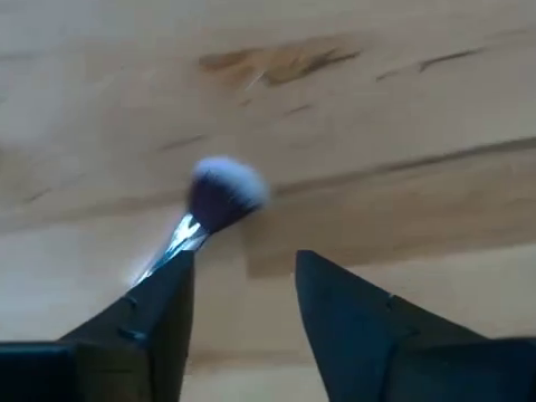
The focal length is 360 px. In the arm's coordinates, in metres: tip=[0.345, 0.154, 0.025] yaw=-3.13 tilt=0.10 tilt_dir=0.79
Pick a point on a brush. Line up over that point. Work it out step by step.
Brush: at (228, 194)
Spot straight below the gripper: (250, 217)
Error right in the image ≈ -0.008 m
Error up in the image ≈ 0.012 m
Image right, in the arm's axes = (cos(yaw), sin(yaw)) = (cos(-3.13), sin(-3.13)) = (-1.000, -0.012)
Image up, in the arm's axes = (-sin(yaw), cos(yaw)) = (0.012, -1.000)
Move = error right × image right + error up × image up = -0.008 × (-1.000, -0.012) + 0.012 × (0.012, -1.000) = (0.008, -0.012) m
New position = tip + move = (0.345, 0.154) + (0.008, -0.012) = (0.353, 0.142) m
Distance to move = √(0.008² + (-0.012)²) = 0.014 m
Lined up already (within 0.02 m)? 0.014 < 0.02, so yes
